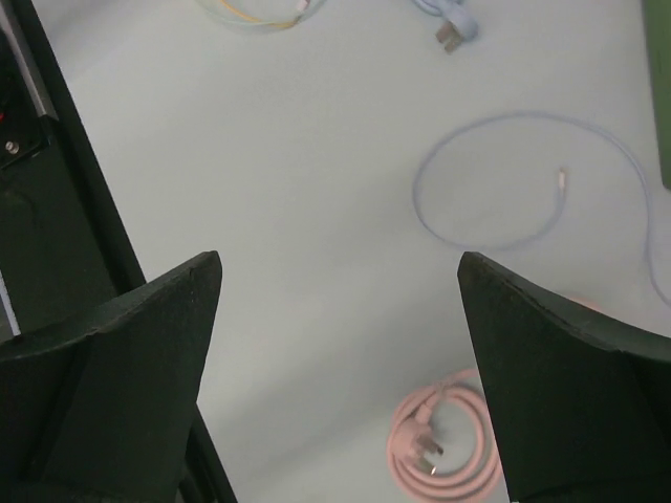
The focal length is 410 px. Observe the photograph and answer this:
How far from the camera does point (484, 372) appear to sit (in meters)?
0.130

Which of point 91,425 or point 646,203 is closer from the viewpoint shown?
point 91,425

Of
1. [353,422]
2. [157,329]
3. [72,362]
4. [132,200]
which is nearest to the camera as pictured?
[72,362]

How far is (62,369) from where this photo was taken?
0.226ft

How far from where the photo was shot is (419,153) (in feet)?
1.467

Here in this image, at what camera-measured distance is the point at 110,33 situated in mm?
547

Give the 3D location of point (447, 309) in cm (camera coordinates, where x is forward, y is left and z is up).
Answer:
(39.7, -8.4, -7.9)

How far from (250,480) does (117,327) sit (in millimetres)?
364

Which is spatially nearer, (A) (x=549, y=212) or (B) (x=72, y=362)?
(B) (x=72, y=362)

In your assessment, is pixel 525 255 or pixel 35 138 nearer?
pixel 525 255

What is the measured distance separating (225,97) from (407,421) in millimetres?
398

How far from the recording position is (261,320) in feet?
1.371

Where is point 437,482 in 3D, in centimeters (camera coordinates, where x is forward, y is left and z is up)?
(35.1, -6.7, -21.9)

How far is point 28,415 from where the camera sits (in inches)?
2.45

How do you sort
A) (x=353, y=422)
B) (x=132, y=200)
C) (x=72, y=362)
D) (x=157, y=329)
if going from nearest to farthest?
(x=72, y=362) < (x=157, y=329) < (x=353, y=422) < (x=132, y=200)

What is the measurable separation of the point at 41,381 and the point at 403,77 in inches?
18.21

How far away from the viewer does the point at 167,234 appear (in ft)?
1.499

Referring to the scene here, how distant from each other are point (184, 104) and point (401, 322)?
1.159ft

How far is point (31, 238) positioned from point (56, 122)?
0.140 meters

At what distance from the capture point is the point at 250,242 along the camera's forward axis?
442 millimetres

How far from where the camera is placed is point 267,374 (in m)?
0.402

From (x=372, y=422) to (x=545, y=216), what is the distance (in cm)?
25.1

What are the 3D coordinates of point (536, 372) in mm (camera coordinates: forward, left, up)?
(96, -41, -34)
